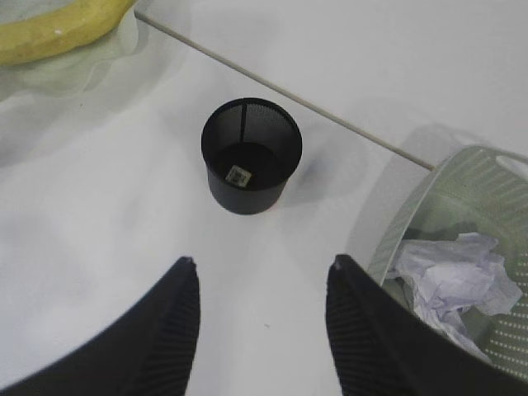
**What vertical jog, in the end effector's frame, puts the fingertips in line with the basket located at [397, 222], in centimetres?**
Down 11.1 centimetres.

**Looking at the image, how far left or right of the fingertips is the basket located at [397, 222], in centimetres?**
Right 12.6 centimetres.

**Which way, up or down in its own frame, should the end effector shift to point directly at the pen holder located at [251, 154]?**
Down.

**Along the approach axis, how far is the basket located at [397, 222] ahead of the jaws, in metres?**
Around 0.215 metres.

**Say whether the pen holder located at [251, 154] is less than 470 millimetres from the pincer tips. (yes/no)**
Yes.

